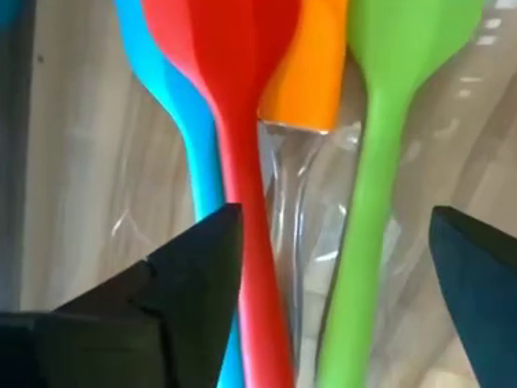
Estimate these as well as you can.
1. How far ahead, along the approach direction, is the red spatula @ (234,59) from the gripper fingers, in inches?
0.5in.
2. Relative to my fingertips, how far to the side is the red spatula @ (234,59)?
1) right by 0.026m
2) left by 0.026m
2)
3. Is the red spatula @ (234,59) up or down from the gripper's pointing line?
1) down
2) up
2)
